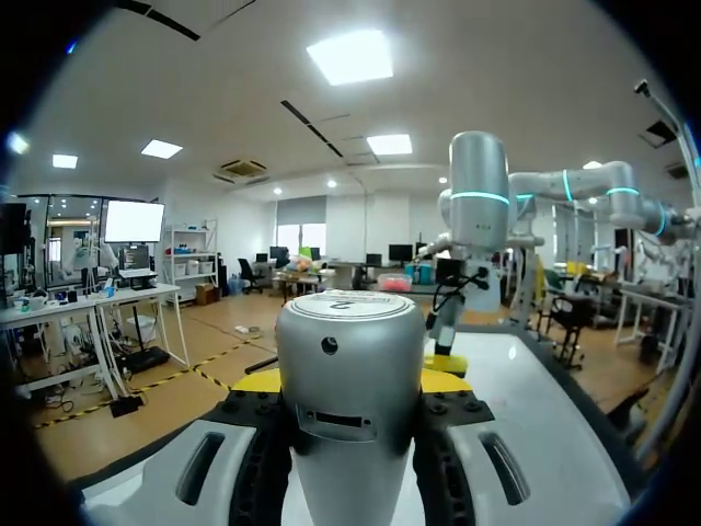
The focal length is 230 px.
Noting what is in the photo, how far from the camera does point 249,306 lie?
3903mm

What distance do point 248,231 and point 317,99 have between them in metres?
4.070

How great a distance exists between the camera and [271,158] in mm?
3399

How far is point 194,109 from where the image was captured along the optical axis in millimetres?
1606

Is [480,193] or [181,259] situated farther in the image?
[181,259]

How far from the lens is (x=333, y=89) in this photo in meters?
1.765

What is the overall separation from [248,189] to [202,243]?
62.51 inches

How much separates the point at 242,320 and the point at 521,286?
3.559m

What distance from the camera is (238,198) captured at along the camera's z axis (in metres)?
4.854

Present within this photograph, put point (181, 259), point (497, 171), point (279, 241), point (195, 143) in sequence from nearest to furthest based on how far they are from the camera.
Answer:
point (497, 171) < point (195, 143) < point (181, 259) < point (279, 241)

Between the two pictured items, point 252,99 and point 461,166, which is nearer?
point 461,166

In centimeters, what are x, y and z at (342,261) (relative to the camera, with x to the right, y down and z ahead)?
(-30.5, -21.5, 520.8)

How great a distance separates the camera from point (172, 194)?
334.0cm

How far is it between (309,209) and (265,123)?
3.130 meters

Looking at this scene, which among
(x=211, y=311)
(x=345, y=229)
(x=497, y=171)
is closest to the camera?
(x=497, y=171)

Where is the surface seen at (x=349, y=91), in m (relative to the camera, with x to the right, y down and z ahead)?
(-0.060, -1.797, 1.814)

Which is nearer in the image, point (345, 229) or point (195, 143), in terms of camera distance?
point (195, 143)

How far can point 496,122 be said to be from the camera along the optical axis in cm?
196.7

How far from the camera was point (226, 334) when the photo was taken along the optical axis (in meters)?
2.467

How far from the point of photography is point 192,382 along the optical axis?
134.0 centimetres

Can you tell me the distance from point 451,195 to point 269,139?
10.691 ft

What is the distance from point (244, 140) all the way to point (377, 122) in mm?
1849

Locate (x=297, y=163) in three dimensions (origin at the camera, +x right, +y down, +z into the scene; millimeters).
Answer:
(-1051, -1925, 3766)
